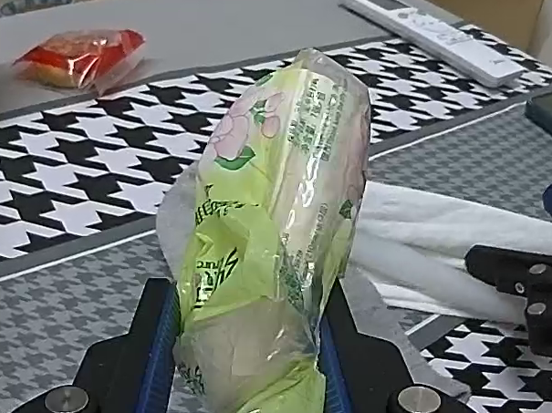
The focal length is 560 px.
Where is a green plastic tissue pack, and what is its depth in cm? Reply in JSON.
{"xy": [278, 244], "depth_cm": 10.7}
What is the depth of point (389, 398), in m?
0.080
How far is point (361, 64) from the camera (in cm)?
42.5
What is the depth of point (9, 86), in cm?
35.5
